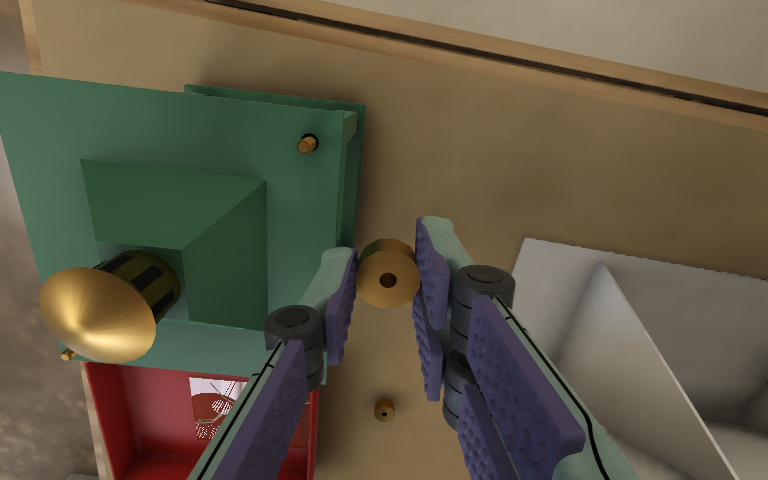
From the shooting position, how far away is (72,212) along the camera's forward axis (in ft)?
0.564

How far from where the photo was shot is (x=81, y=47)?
304 mm

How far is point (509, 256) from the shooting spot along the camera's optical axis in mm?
370

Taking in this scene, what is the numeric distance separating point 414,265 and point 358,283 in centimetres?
2.2

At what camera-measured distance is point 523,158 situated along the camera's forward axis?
333 millimetres

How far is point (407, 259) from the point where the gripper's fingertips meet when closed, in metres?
0.014

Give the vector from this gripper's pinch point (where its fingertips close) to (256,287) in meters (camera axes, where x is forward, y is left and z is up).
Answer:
(0.051, 0.064, -0.006)

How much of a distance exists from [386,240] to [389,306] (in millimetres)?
26

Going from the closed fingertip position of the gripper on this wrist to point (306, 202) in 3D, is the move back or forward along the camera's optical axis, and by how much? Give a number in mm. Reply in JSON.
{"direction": "forward", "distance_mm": 39}

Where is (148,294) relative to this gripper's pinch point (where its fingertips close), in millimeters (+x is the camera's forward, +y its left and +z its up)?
(3, 87, -2)

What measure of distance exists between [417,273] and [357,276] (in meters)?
0.022

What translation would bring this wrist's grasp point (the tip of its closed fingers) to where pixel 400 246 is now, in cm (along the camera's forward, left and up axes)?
(0.8, -0.6, 1.6)

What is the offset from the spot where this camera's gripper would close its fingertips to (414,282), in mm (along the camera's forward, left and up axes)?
(6, -11, 2)

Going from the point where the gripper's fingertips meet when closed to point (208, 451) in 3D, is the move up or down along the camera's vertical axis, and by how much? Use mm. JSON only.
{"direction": "down", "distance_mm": 19}

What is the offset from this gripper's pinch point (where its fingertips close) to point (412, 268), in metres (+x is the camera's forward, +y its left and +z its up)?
(0.004, -0.010, 0.007)

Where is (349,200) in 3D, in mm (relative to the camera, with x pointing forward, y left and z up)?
(328, 31, 36)

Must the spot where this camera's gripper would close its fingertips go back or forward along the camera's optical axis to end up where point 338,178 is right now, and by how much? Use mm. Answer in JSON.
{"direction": "forward", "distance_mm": 35}

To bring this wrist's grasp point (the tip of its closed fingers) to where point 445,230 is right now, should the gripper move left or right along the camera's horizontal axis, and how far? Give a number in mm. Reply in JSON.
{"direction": "right", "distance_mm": 20}

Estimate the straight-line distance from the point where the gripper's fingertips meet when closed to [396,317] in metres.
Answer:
0.279

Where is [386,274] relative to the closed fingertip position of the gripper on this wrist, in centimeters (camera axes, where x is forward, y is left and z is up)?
(1.8, 0.0, 0.4)
